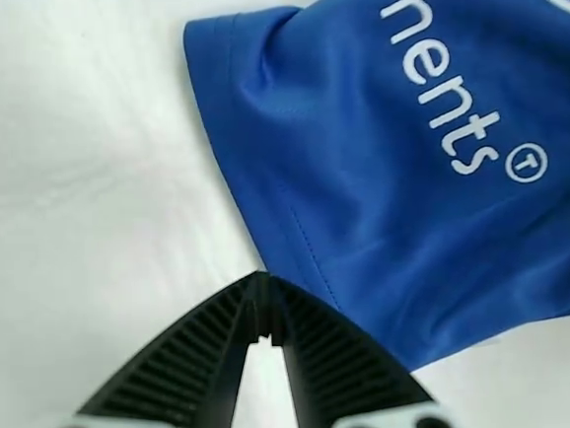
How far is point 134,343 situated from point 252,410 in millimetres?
61

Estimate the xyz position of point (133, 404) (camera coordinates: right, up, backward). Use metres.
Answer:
(-0.028, -0.035, -0.083)

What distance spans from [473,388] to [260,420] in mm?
94

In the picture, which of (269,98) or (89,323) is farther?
(89,323)

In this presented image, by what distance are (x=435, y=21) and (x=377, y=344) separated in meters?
0.098

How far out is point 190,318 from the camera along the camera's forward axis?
0.351 feet

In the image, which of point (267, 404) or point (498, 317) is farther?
point (267, 404)

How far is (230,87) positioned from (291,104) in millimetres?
22

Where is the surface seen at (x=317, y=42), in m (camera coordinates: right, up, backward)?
(0.010, 0.053, -0.140)

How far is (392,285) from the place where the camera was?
166 mm

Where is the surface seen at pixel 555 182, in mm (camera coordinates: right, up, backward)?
(88, 10, -145)

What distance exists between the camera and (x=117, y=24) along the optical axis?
164 millimetres

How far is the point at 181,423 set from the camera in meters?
0.079

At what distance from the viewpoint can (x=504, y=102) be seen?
14.0cm

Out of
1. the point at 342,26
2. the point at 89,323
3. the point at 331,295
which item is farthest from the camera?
the point at 89,323

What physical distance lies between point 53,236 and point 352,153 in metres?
0.129

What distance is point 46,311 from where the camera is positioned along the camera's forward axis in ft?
0.652

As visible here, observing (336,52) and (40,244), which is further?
(40,244)

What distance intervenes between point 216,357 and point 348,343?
29mm

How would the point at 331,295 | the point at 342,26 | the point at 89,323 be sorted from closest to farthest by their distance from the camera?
the point at 342,26 < the point at 331,295 < the point at 89,323

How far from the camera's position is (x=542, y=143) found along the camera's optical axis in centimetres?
14.2

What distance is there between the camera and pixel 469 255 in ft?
0.522

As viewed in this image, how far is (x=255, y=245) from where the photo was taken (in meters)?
0.173
